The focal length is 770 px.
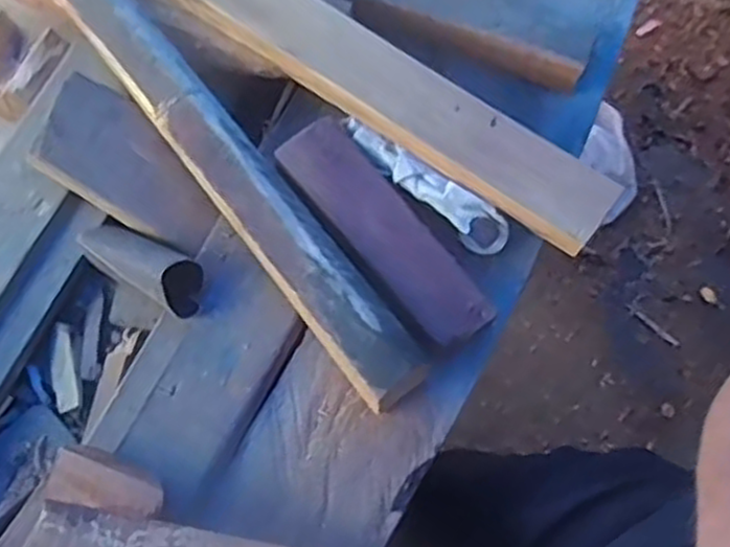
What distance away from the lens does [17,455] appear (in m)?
0.514

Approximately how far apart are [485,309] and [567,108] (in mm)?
187

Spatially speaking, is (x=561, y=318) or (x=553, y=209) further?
(x=561, y=318)

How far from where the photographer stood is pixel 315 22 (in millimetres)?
569

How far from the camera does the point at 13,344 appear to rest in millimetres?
533

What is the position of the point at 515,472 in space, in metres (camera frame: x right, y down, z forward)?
(0.116, 0.158, 0.587)

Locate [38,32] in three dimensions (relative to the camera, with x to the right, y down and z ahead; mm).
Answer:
(-267, -189, 649)

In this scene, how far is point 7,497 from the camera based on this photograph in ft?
1.634

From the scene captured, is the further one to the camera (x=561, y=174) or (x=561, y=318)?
(x=561, y=318)

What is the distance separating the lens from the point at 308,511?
1.548ft

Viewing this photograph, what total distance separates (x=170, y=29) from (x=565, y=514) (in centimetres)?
45.4

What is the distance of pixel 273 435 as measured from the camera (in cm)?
49.6

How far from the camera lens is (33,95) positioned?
609 mm

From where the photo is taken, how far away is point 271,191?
0.521 metres

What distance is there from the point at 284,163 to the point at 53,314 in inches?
7.83

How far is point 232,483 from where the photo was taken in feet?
1.555

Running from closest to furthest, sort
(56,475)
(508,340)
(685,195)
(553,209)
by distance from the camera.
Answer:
(56,475) → (553,209) → (508,340) → (685,195)

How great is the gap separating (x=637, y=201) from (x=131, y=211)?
40.44 inches

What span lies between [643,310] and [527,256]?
2.650ft

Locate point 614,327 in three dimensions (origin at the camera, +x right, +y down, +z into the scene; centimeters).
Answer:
(39.9, 9.7, 126.5)

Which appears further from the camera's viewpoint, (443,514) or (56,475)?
(443,514)

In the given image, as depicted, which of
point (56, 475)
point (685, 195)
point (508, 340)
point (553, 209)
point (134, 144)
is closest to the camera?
point (56, 475)

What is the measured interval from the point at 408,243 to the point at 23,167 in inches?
11.39
